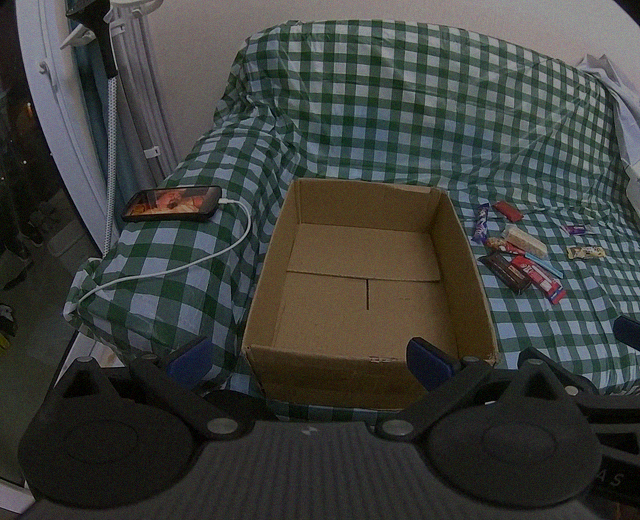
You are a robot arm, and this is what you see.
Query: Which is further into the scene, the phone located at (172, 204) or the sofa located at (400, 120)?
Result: the sofa
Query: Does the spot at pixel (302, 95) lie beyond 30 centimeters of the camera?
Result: yes
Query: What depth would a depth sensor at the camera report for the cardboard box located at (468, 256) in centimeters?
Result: 36.7 centimeters
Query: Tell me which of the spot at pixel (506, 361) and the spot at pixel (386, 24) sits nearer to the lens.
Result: the spot at pixel (506, 361)
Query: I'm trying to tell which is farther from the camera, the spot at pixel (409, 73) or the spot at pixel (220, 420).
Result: the spot at pixel (409, 73)
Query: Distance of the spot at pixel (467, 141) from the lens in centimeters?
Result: 65.3 centimeters
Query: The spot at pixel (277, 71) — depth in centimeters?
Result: 62.8 centimeters
